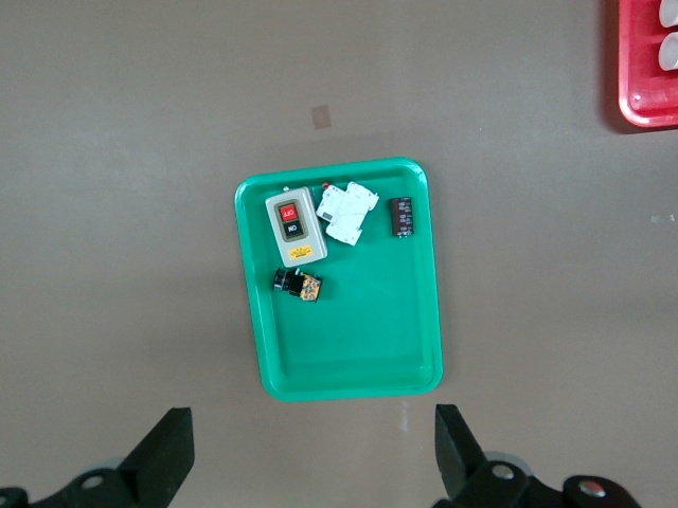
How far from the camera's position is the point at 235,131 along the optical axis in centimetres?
57.7

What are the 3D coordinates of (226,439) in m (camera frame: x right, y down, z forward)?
(-0.188, 0.293, 0.659)

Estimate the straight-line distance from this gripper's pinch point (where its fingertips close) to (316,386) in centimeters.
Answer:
46.3

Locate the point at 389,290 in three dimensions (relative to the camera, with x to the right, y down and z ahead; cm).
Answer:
(6.7, 4.6, 59.1)

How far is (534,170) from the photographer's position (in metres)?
0.55

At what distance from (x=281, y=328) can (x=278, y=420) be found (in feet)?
0.50

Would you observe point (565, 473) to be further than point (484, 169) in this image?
Yes

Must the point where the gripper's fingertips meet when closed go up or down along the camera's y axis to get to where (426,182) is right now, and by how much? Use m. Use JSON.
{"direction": "up", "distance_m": 0.162}

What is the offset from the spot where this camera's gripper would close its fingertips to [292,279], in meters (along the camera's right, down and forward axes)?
(-0.059, -0.032, 0.411)

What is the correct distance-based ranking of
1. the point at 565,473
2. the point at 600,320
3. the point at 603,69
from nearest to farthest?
the point at 603,69, the point at 600,320, the point at 565,473

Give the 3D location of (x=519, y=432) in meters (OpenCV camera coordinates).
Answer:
(0.264, 0.260, 0.608)

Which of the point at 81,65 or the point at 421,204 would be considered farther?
the point at 81,65

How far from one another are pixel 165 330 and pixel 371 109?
1.485 ft

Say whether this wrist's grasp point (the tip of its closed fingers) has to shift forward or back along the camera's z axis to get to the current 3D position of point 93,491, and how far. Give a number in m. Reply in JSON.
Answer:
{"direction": "back", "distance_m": 0.065}

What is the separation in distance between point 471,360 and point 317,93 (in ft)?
1.43

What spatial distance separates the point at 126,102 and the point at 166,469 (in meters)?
0.60

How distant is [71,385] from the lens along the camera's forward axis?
0.67 m

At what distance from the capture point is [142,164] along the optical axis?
59.9cm

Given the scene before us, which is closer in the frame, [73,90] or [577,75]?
[577,75]

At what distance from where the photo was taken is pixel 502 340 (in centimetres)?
58.8

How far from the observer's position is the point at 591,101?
0.53 metres

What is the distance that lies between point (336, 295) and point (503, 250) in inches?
9.60

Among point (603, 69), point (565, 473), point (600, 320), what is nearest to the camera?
point (603, 69)

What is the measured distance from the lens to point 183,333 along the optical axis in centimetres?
63.6

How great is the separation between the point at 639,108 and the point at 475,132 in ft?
0.67

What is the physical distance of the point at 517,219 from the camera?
559mm

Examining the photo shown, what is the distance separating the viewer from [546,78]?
1.728 ft
